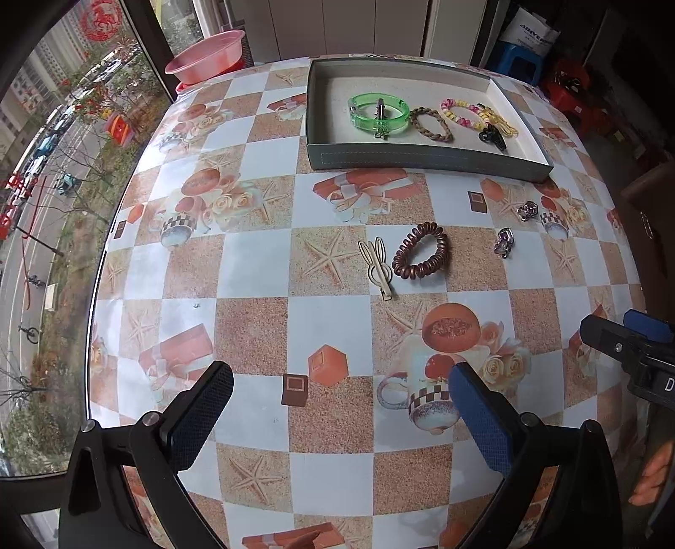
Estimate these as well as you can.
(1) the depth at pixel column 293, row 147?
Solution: 0.257 m.
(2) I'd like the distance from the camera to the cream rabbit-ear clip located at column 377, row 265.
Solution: 0.212 m.
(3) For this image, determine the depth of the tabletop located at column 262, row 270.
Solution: 0.217 m.
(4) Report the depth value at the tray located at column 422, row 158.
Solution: 0.227 m.
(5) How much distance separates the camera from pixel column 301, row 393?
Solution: 0.189 m.
